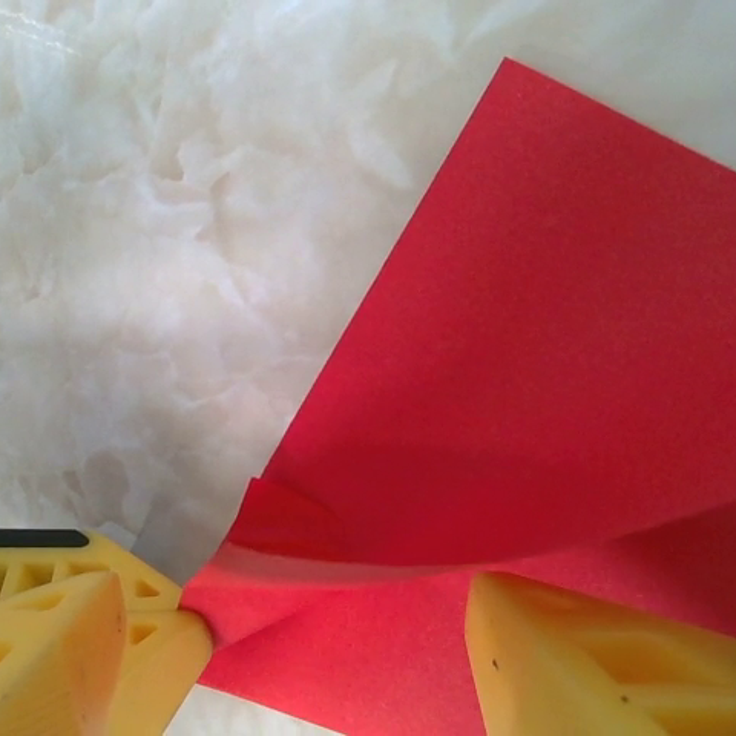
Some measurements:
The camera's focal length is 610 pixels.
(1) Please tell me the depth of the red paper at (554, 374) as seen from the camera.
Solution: 105 mm
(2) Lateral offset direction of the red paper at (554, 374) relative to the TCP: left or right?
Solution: right
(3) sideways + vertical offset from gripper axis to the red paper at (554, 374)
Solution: 45 mm to the right / 26 mm up
